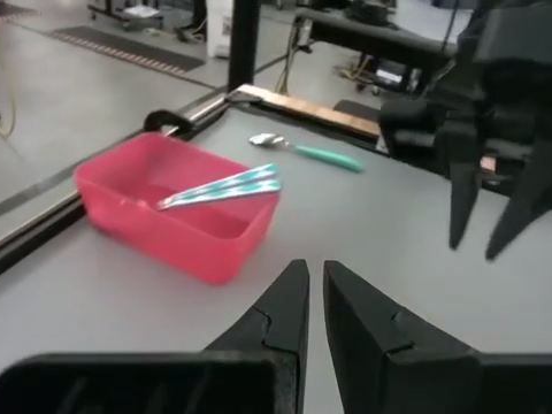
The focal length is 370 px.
Query: How far from the camera would you say the striped light-blue spoon at column 219, row 189 is?
Result: I'd say 40.1 cm.
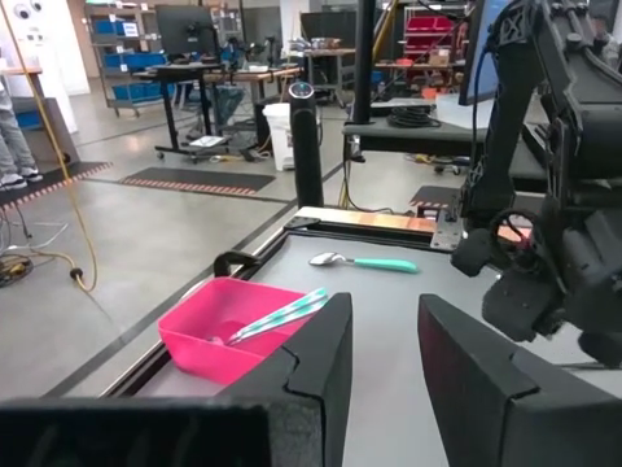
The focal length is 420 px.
Query: How far from the camera would you say the spot at pixel column 311, row 348 is?
Result: I'd say 7.3 cm.
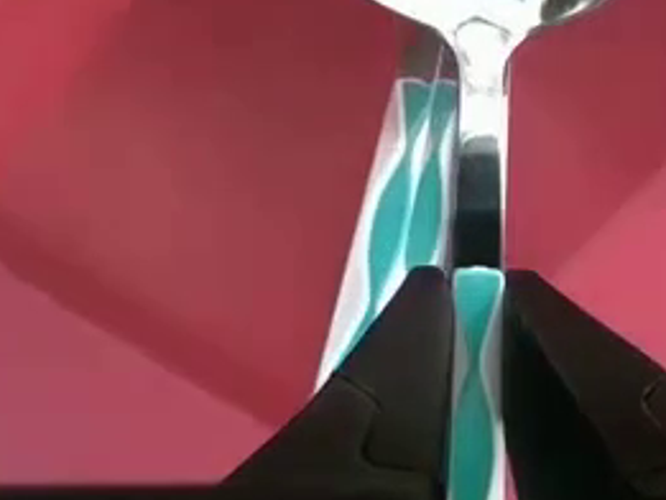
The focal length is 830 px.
Query: How far from the camera would you say the red bin at column 113, row 179 is?
Result: I'd say 17.6 cm.
